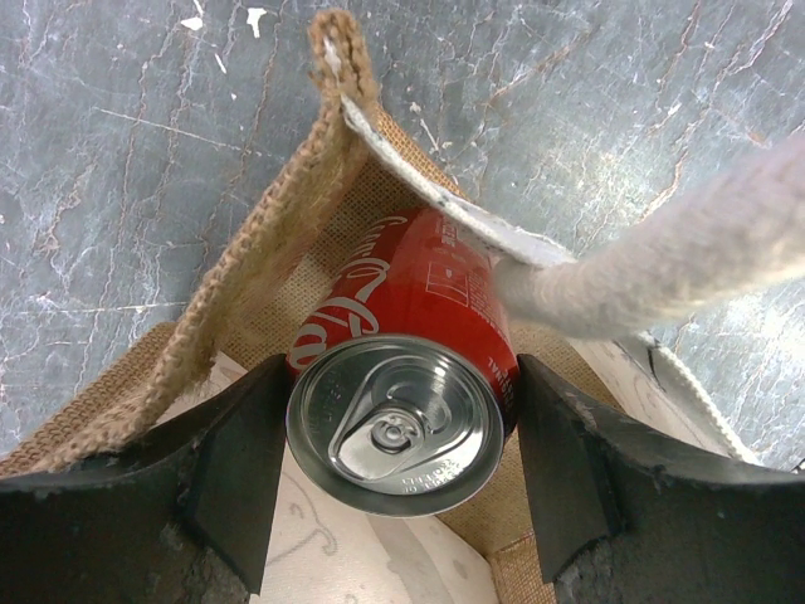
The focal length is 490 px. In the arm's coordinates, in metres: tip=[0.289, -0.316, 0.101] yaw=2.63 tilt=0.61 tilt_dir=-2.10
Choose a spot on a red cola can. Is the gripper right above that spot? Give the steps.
Red cola can: at (400, 408)
Spot straight below the gripper: (402, 364)
Offset right in the picture ≈ -0.001 m
Offset up in the picture ≈ 0.002 m
Picture right, in the arm's axes = (cos(yaw), sin(yaw)) = (cos(2.63), sin(2.63)) = (-0.872, 0.490)
Picture up, in the arm's axes = (-sin(yaw), cos(yaw)) = (-0.490, -0.872)
Move = offset right · picture right + offset up · picture up = -0.001 · (-0.872, 0.490) + 0.002 · (-0.490, -0.872) = (0.000, -0.002) m
Goal = tip + move = (0.289, -0.316) + (0.000, -0.002) = (0.289, -0.318) m
Length of the move = √(0.000² + (-0.002)²) = 0.002 m
Lined up (within 0.02 m)? 0.002 < 0.02, so yes
